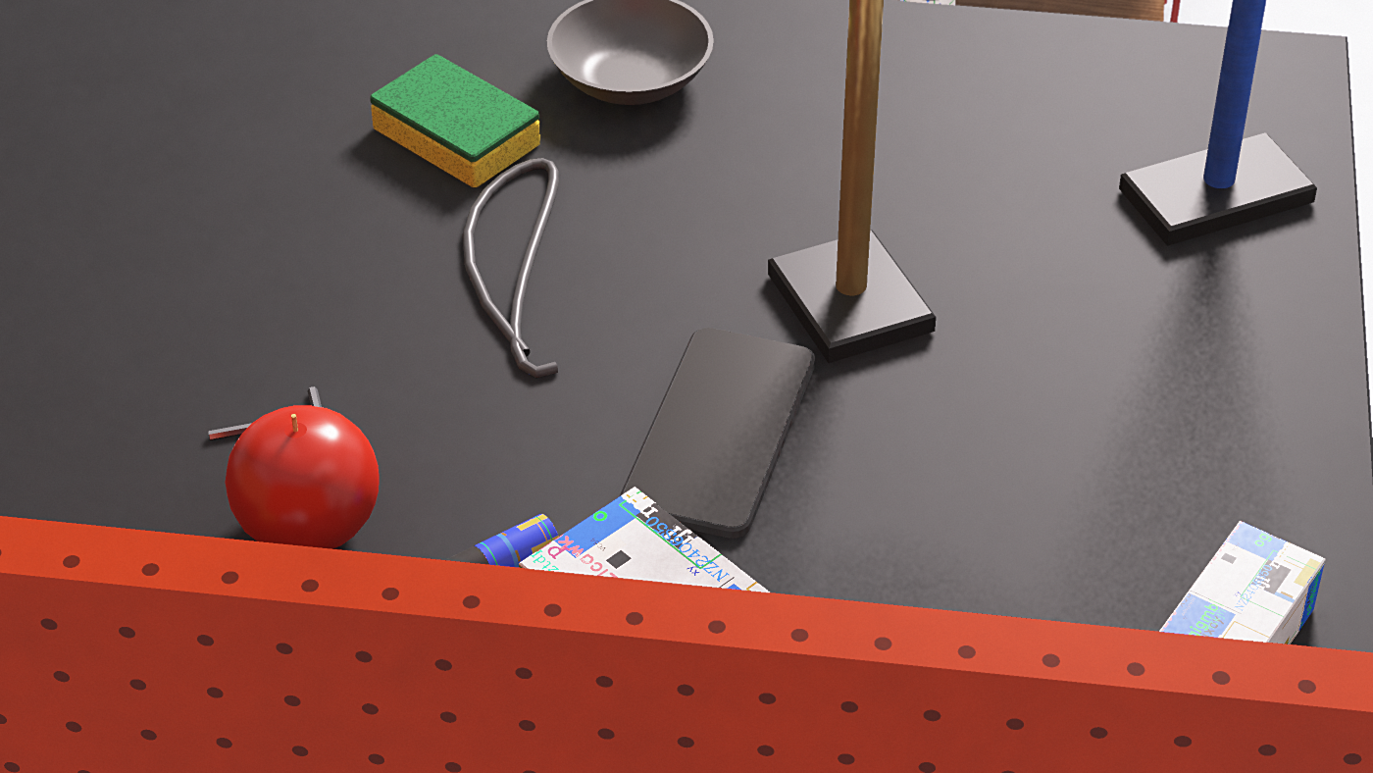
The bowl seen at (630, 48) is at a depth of 173cm.
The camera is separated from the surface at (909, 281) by 156cm.
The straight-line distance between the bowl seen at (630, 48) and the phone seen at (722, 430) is 35cm.
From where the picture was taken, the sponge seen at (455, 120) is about 165cm away.
